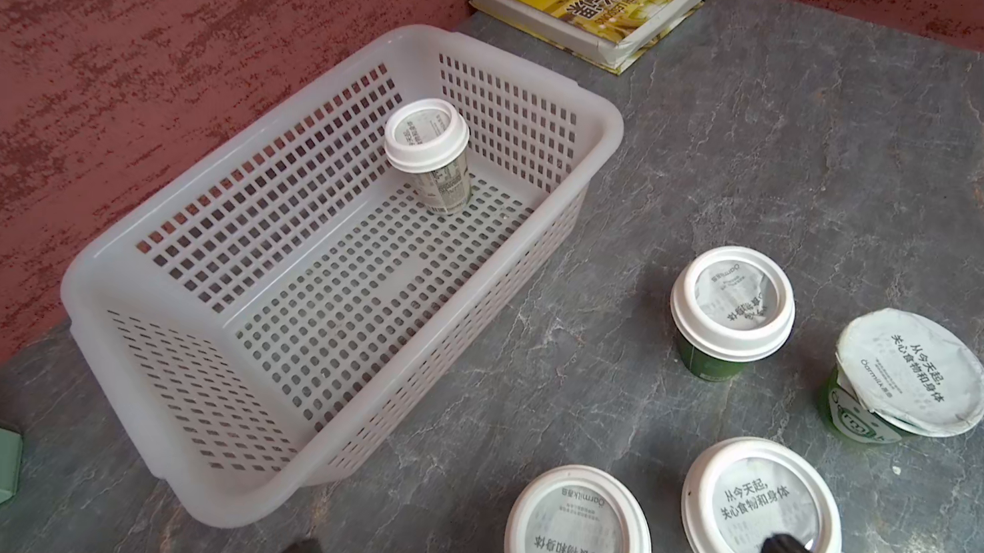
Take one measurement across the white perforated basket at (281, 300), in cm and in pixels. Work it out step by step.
True size ≈ 35.5 cm
Edge pixels: (124, 426), (588, 92)
Apparent size = √((588 − 124)² + (426 − 92)²) = 572 px
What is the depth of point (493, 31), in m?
0.60
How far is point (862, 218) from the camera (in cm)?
38.5
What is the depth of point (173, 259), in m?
0.36
